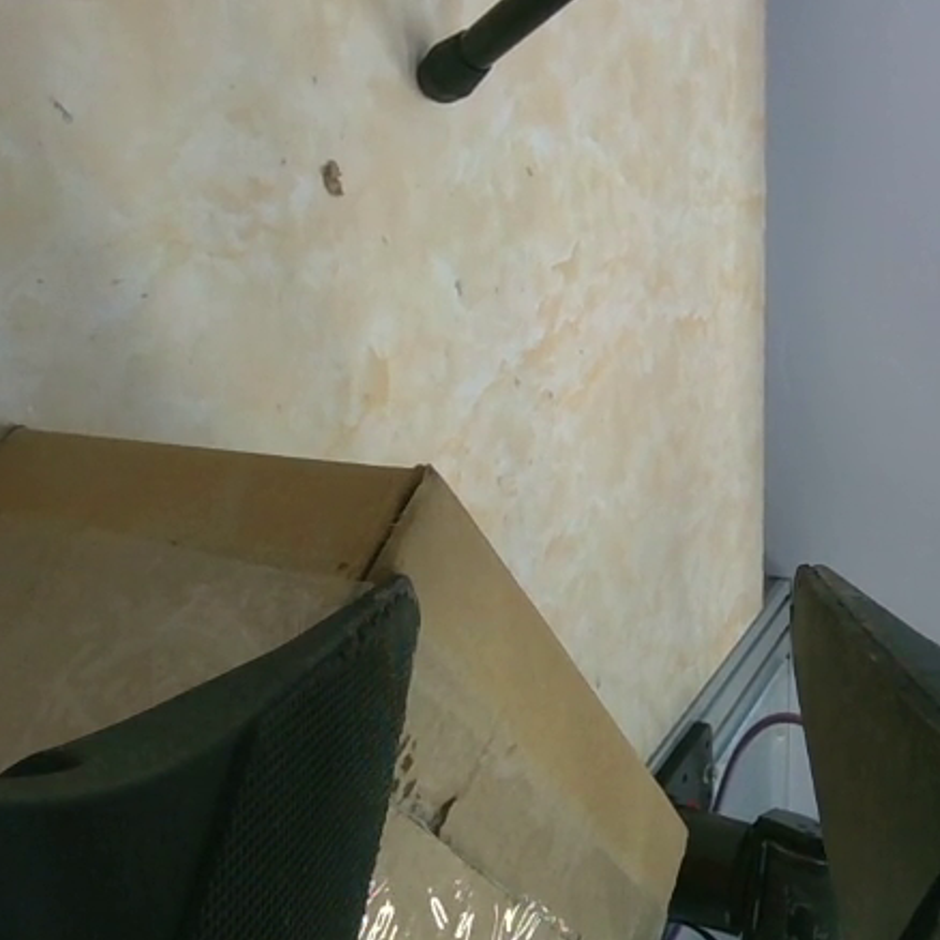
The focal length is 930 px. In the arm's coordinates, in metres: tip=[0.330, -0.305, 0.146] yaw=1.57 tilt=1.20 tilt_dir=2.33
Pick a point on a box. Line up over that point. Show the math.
Box: pixel (125, 563)
Going straight down, the gripper lands at: (468, 567)
Gap right in the picture ≈ -0.029 m
Gap up in the picture ≈ 0.001 m
Picture right, in the arm's axes = (cos(yaw), sin(yaw)) = (cos(1.57), sin(1.57)) = (0.001, 1.000)
Picture up, in the arm's axes = (-sin(yaw), cos(yaw)) = (-1.000, 0.001)
Move = gap right × picture right + gap up × picture up = -0.029 × (0.001, 1.000) + 0.001 × (-1.000, 0.001) = (-0.001, -0.029) m
Target = tip + move = (0.330, -0.305) + (-0.001, -0.029) = (0.329, -0.334) m
Length of the move = √((-0.001)² + (-0.029)²) = 0.029 m
Lined up before moving (within 0.02 m)? 0.029 ≥ 0.02, so no
